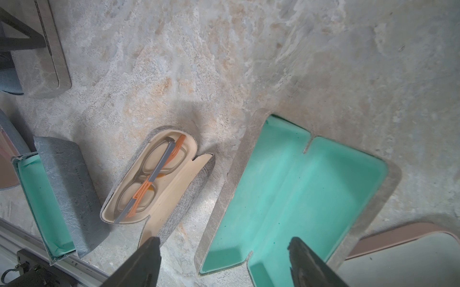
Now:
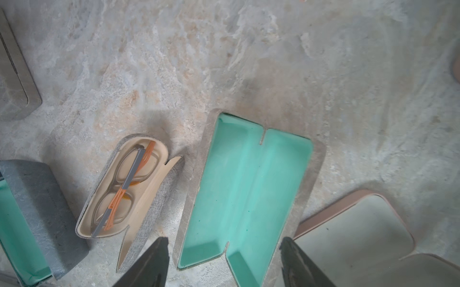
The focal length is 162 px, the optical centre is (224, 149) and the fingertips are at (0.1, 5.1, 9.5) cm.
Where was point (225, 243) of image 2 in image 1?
[248, 252]
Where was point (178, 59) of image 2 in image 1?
[218, 47]
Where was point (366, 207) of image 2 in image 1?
[429, 245]
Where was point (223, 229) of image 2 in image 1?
[247, 237]
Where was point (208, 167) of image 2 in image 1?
[244, 173]
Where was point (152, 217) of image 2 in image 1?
[177, 216]
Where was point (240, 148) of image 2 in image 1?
[279, 154]
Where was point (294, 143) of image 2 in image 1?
[354, 160]
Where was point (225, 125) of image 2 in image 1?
[270, 129]
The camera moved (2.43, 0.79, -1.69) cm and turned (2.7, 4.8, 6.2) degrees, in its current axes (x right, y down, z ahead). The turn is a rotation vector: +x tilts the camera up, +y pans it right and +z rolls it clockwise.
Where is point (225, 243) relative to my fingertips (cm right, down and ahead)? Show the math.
Match in image 1: (248, 252)
Lens distortion: small
Corrected for the turn = (248, 252) rotated by (-2.7, -4.8, -6.2) degrees = (246, 259)
Shift in x = 246 − 225 = 21 px
Pixels from centre = 246 − 224 = 22 px
Depth = (focal length × move right − pixels from centre × move ahead) ÷ shift = (162 × 2.43 − 22 × (-1.69)) ÷ 21 = (393.66 − (-37.18)) ÷ 21 = 430.84 ÷ 21 = 20.5 cm
Right of the camera ≈ 0.2 cm
Down from the camera ≈ 11.2 cm
From the fingertips = (right, down, depth) − fingertips = (0.2, 11.2, 20.5) − (0.1, 5.1, 9.5) = (0.1, 6.1, 11.0) cm
Is that point where the fingertips would close? no
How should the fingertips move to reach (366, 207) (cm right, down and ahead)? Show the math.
Match in image 1: (429, 245)
Lens distortion: small
Corrected for the turn = (429, 245) rotated by (-2.7, -4.8, -6.2) degrees = (410, 225)
Shift in x = 410 − 366 = 44 px
Pixels from centre = 410 − 224 = 186 px
Depth = (focal length × move right − pixels from centre × move ahead) ÷ shift = (162 × 2.43 − 186 × (-1.69)) ÷ 44 = (393.66 − (-314.34)) ÷ 44 = 708 ÷ 44 = 16.1 cm
Right of the camera ≈ 14.3 cm
Down from the camera ≈ 5.5 cm
From the fingertips = (right, down, depth) − fingertips = (14.3, 5.5, 16.1) − (0.1, 5.1, 9.5) = (14.2, 0.4, 6.6) cm
Is that point where the fingertips would close? no
